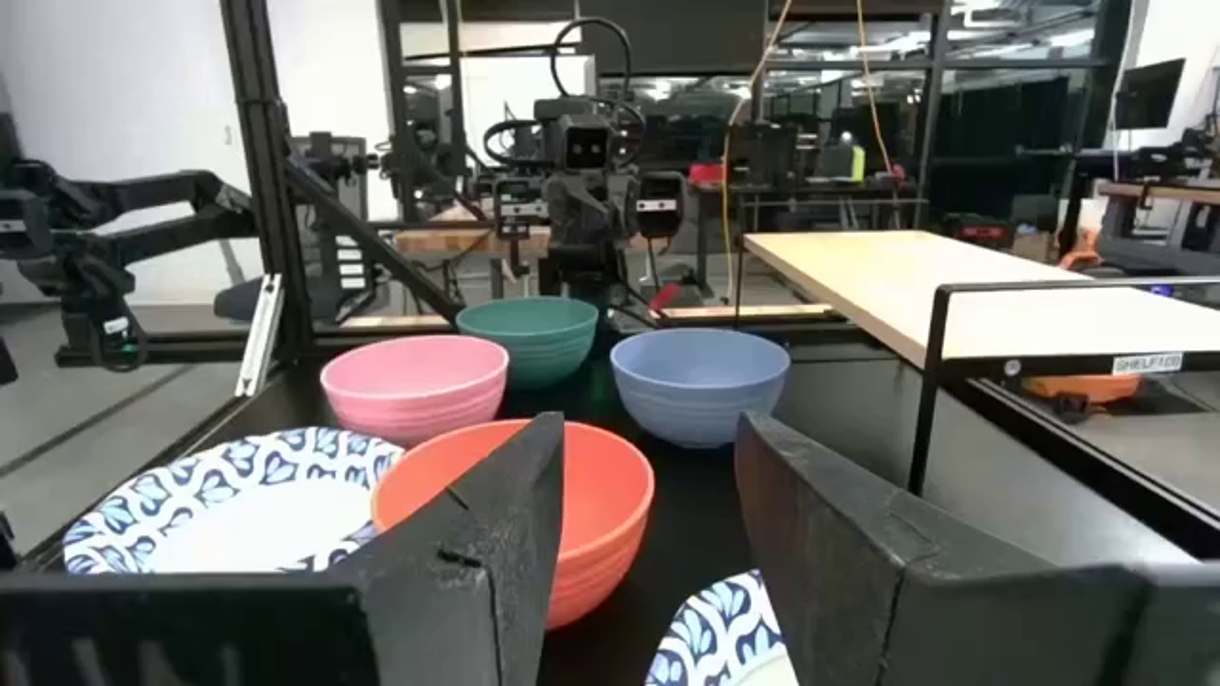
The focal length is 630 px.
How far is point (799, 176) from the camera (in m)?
3.87
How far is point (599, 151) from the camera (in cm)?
59.7
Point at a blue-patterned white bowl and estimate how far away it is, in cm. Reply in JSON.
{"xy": [256, 505], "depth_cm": 42.4}
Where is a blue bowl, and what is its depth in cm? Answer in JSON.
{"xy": [683, 359], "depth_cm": 58.6}
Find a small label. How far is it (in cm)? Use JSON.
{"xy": [1158, 363], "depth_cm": 28.6}
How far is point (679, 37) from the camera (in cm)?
336.2
